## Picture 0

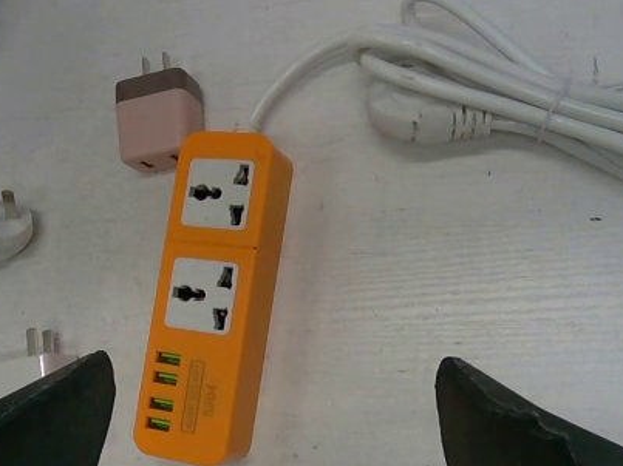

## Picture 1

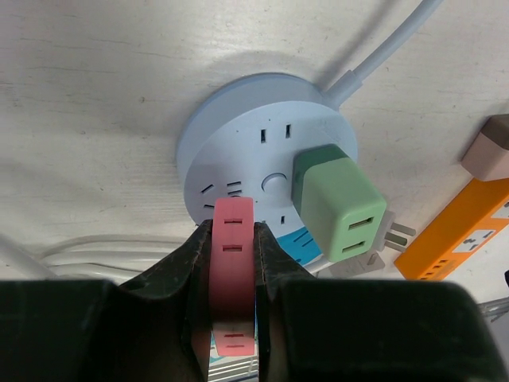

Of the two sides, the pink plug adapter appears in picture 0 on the left.
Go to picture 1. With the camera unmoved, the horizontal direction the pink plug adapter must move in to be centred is left.
